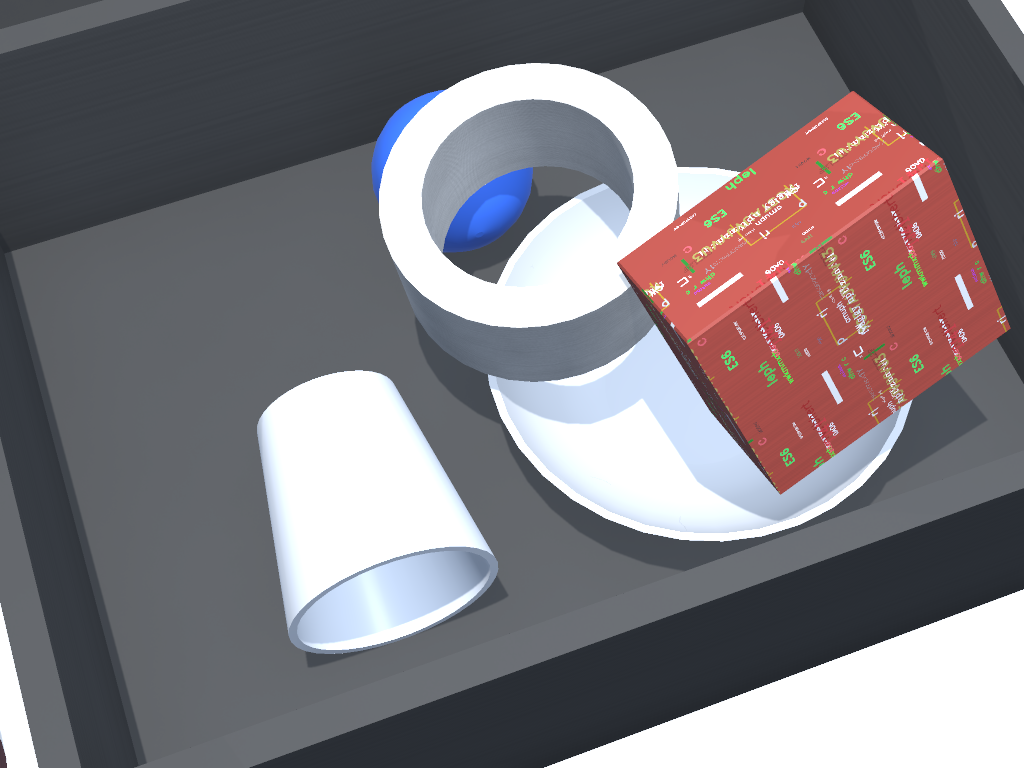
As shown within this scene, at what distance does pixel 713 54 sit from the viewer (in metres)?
0.743

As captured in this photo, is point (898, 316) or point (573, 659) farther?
point (898, 316)

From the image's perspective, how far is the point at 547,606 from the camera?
24.29 inches

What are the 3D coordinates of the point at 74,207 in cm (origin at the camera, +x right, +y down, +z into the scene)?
(-18.5, -7.5, 68.7)

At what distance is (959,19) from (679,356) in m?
0.176

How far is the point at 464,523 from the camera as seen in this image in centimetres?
56.8

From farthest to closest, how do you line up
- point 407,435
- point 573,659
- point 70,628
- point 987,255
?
point 987,255 → point 407,435 → point 70,628 → point 573,659

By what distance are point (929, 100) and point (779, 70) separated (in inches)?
3.77

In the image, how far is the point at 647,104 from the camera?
730mm

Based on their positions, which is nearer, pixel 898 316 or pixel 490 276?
pixel 898 316

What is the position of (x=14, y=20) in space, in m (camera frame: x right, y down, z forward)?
(-0.230, -0.168, 0.751)

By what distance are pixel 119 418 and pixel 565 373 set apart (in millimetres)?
190

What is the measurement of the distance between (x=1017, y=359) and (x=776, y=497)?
0.123 metres

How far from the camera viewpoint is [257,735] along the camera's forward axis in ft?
1.559

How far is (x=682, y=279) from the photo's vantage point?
1.735ft

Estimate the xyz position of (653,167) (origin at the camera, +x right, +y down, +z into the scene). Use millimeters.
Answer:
(50, -77, 574)

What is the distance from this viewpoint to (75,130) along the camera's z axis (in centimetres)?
64.7

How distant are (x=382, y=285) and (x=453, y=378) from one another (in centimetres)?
5.5

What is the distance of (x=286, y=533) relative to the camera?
569 mm

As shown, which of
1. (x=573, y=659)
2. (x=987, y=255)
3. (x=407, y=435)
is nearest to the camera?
(x=573, y=659)

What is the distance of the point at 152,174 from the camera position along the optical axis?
0.687 m

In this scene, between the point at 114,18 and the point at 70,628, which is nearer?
the point at 70,628

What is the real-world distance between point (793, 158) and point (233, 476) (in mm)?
255
